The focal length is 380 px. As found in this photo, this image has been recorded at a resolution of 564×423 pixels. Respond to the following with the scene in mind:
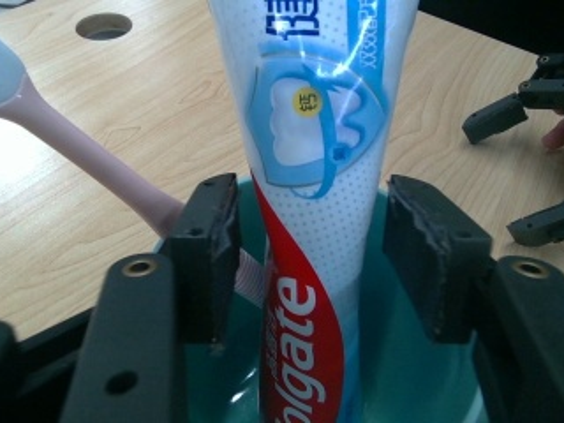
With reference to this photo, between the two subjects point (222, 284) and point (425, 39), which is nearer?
point (222, 284)

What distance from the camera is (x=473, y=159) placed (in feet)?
0.916

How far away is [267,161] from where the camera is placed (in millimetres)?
81

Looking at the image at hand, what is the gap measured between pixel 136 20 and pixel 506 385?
40.9 centimetres

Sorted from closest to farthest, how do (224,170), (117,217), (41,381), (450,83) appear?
(41,381), (117,217), (224,170), (450,83)

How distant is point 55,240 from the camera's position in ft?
0.711

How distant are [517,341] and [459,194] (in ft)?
0.713

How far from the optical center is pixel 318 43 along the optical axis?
2.87 inches

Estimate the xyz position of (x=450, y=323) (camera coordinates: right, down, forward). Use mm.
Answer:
(35, 23, 79)

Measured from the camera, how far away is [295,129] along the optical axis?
0.078m

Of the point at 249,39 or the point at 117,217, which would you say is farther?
the point at 117,217

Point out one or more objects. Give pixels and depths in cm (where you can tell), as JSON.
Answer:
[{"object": "toothpaste tube", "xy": [316, 177], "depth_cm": 8.0}, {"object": "teal cup", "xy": [409, 371]}, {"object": "pink-handled toothbrush", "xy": [48, 115], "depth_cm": 7.5}]

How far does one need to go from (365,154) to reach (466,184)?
214 mm

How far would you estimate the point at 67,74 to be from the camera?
30.8cm

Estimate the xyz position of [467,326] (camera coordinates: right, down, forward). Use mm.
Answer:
(39, 24, 79)

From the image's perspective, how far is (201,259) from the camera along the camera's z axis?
0.248ft

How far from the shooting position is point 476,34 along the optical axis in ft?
1.295

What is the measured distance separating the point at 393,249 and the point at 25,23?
40.4 cm
